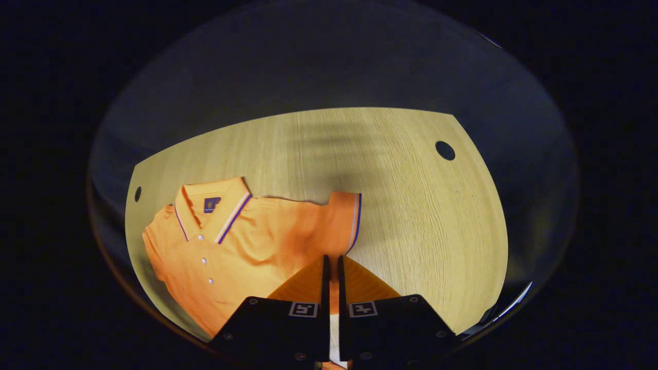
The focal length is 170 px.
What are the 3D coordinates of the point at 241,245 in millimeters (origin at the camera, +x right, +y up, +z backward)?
(-128, -94, -203)

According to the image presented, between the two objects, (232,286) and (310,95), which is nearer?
(232,286)

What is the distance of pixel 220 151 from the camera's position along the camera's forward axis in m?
0.281

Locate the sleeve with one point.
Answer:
[345,218]

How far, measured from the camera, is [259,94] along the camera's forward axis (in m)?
0.233

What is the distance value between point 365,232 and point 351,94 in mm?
285

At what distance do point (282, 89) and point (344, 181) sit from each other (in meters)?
0.217

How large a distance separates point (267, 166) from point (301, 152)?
66 millimetres

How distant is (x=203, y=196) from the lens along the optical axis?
0.234m

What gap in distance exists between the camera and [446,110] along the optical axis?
0.305 meters

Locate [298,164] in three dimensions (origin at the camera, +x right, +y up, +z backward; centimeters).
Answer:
(-5.0, 4.6, -26.6)

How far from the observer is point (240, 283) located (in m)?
0.179

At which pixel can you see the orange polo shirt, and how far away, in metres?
[241, 241], 0.206 metres

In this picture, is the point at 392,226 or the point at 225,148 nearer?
the point at 392,226

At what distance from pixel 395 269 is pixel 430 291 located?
9.2 cm

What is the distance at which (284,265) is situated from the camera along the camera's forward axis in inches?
7.71

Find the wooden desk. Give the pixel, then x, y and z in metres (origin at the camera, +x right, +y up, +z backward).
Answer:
[411, 205], at (0.132, -0.030, -0.239)

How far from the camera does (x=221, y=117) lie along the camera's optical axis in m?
0.269

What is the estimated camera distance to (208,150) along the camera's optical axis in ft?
0.930
